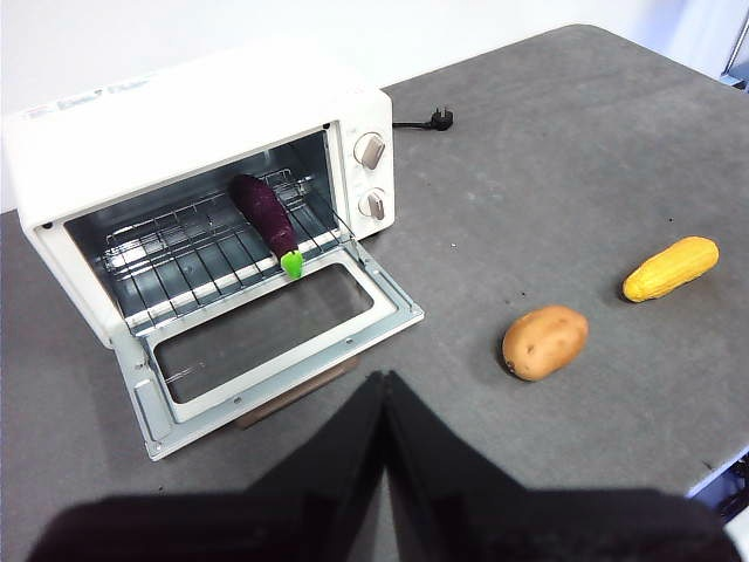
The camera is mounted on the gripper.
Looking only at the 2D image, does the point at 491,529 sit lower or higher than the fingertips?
In the 2D image, the point at 491,529 appears lower than the fingertips.
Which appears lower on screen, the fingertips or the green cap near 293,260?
The fingertips are lower in the shot.
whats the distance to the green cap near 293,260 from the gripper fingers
Measured at the fingertips, my distance to the green cap near 293,260 is 434 millimetres.
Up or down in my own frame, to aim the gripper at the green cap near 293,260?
To aim directly at the green cap near 293,260, the end effector must shift, in its own frame, down.
